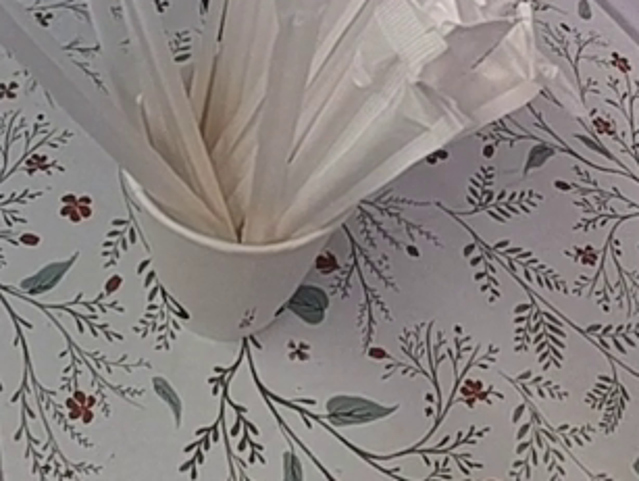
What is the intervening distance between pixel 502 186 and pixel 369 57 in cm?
27.8

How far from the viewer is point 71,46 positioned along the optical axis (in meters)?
0.396

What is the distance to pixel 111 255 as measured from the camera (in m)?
0.334

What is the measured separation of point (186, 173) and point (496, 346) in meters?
0.189

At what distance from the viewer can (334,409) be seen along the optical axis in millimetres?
317

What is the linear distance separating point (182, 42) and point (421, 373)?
0.239 m

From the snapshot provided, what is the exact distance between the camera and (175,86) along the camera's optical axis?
8.68 inches

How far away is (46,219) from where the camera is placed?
0.337 metres

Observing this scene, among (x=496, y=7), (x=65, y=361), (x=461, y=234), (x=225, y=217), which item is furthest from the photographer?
(x=461, y=234)

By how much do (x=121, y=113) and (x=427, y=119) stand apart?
0.113 m

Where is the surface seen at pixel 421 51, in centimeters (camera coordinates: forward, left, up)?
(12.7, -1.9, 3.4)

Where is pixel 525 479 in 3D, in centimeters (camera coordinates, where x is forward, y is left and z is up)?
(31.5, -9.9, -11.3)

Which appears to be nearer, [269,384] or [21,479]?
[21,479]

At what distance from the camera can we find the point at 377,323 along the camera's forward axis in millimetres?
343

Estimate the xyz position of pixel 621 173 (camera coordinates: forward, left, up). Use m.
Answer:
(0.425, -0.193, 0.039)

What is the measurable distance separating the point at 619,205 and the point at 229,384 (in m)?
0.259

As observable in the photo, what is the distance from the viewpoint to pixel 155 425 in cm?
29.7

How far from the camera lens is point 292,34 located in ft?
0.522

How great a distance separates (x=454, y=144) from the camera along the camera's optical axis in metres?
0.409

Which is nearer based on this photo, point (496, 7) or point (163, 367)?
point (496, 7)

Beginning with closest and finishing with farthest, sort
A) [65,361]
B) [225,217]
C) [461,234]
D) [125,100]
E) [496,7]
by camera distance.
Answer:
[496,7] → [125,100] → [225,217] → [65,361] → [461,234]

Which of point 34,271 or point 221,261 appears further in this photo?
point 34,271

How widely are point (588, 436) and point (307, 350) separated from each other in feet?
0.487
